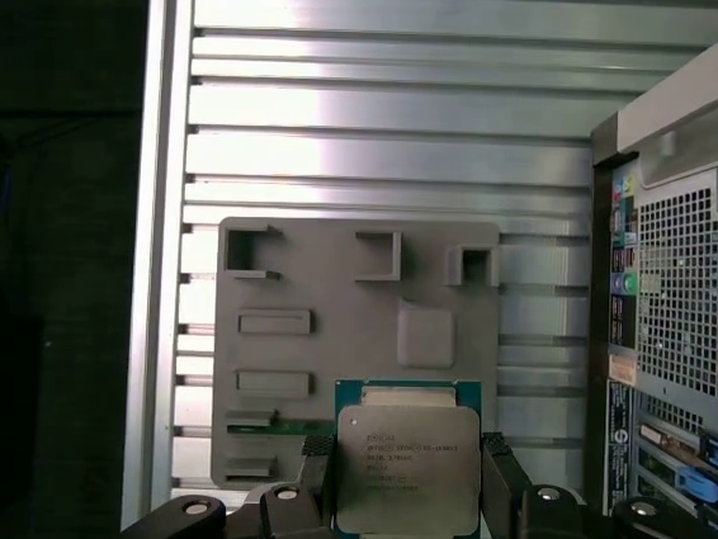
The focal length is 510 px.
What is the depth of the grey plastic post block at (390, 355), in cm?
39.3
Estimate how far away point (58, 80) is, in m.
1.26
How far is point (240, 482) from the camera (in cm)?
36.2
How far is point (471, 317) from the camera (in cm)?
39.0
